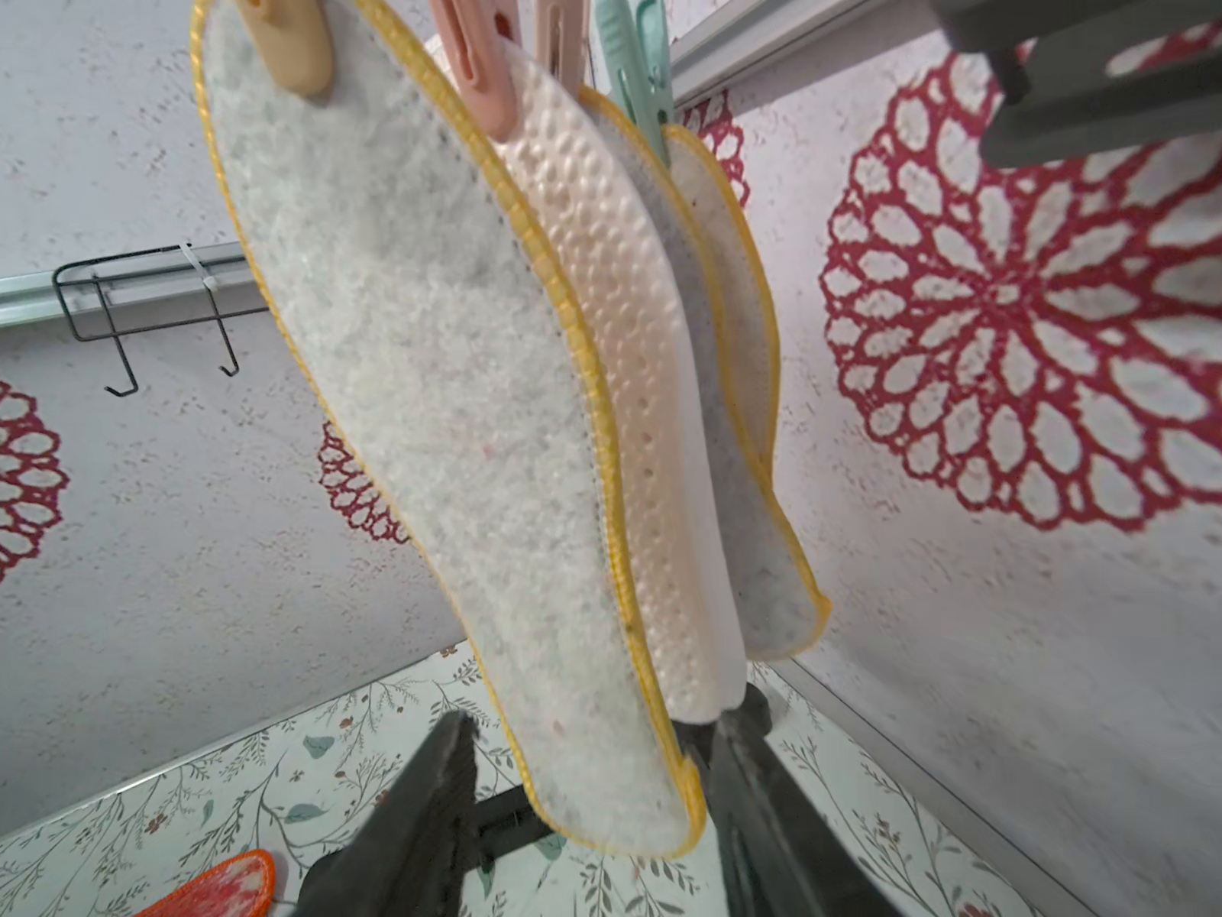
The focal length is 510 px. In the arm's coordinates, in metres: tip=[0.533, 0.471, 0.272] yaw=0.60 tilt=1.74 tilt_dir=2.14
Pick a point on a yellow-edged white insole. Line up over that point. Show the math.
Yellow-edged white insole: pixel (437, 381)
Spot straight below the gripper: below the image
Error right in the image ≈ -0.025 m
Error up in the image ≈ 0.038 m
Image right, in the arm's axes = (cos(yaw), sin(yaw)) = (cos(0.60), sin(0.60)) = (0.825, 0.565)
Image up, in the arm's axes = (-sin(yaw), cos(yaw)) = (-0.565, 0.825)
Move = error right * image right + error up * image up = -0.025 * (0.825, 0.565) + 0.038 * (-0.565, 0.825) = (-0.042, 0.017) m
Target = tip + move = (0.533, 0.471) + (-0.042, 0.017) = (0.491, 0.488) m
Distance to move = sqrt((-0.042)^2 + 0.017^2) = 0.045 m
Already lined up (within 0.02 m)? 0.045 >= 0.02, so no
